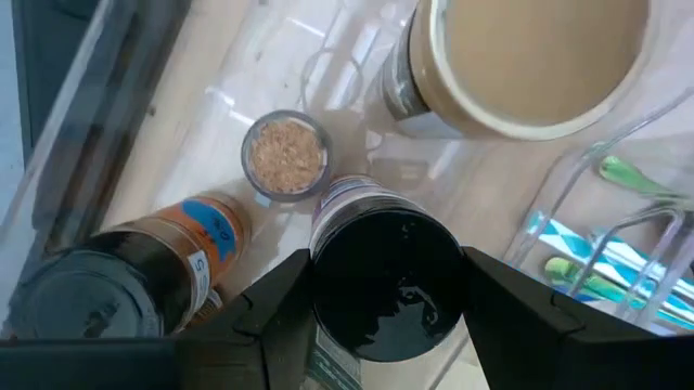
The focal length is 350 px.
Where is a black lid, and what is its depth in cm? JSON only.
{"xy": [385, 284], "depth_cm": 9.0}
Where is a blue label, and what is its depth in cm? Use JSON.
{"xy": [210, 224], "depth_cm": 15.7}
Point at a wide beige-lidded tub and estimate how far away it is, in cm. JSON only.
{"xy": [521, 59], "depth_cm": 8.8}
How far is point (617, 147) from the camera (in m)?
0.207
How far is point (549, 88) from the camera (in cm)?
8.9
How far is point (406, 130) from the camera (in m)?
0.186
